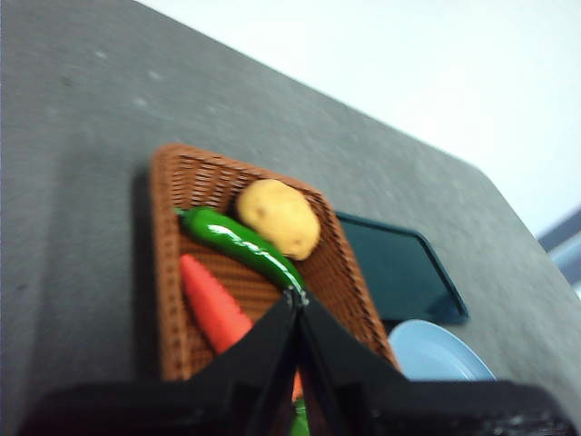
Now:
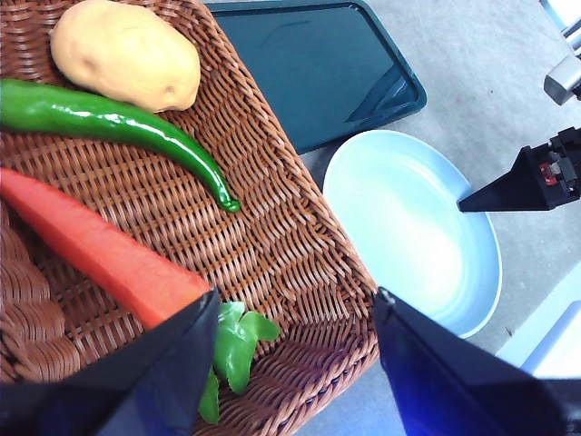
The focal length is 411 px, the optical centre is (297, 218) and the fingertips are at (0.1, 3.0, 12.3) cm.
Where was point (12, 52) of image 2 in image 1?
[209, 195]
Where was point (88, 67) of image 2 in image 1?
[258, 214]
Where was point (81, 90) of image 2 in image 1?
[244, 226]
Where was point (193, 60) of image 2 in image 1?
[316, 229]
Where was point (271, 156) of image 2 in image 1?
[355, 306]
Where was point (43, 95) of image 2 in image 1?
[222, 221]
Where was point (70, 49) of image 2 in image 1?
[254, 200]
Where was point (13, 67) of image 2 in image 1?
[205, 203]
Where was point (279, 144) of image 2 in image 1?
[362, 299]
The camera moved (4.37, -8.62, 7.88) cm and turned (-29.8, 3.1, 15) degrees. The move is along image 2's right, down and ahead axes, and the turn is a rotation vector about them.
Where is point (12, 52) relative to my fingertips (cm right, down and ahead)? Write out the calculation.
Match in image 1: (209, 195)
Lens distortion: small
Corrected for the turn = (209, 195) rotated by (29.8, -3.1, -15) degrees = (133, -14)
Parallax in x = 133 - 12 = 121 px
Pixels from centre = 133 - 297 = -164 px
Depth = (focal length * move right - pixels from centre * move ahead) / parallax = (411 * 4.37 - (-164) * 7.88) / 121 = (1796.07 - (-1292.32)) / 121 = 3088.39 / 121 = 25.5 cm
Right of the camera = (x - centre x) * depth / focal length = (12 - 297) * 25.5 / 411 = -17.7 cm
Down from the camera = (y - centre y) * depth / focal length = (52 - 218) * 25.5 / 411 = -10.3 cm
Offset = (right, down, depth) - fingertips = (-17.7, -10.3, 25.5) - (0.1, 3.0, 12.3) = (-17.8, -13.3, 13.2) cm
If I closed now, would that point be between the fingertips? no
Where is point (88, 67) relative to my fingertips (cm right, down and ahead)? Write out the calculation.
Match in image 1: (258, 214)
Lens distortion: small
Corrected for the turn = (258, 214) rotated by (29.8, -3.1, -15) degrees = (197, -4)
Parallax in x = 197 - 88 = 109 px
Pixels from centre = 197 - 297 = -100 px
Depth = (focal length * move right - pixels from centre * move ahead) / parallax = (411 * 4.37 - (-100) * 7.88) / 109 = (1796.07 - (-788)) / 109 = 2584.07 / 109 = 23.7 cm
Right of the camera = (x - centre x) * depth / focal length = (88 - 297) * 23.7 / 411 = -12.1 cm
Down from the camera = (y - centre y) * depth / focal length = (67 - 218) * 23.7 / 411 = -8.7 cm
Offset = (right, down, depth) - fingertips = (-12.1, -8.7, 23.7) - (0.1, 3.0, 12.3) = (-12.2, -11.7, 11.4) cm
If I closed now, would that point be between the fingertips? no
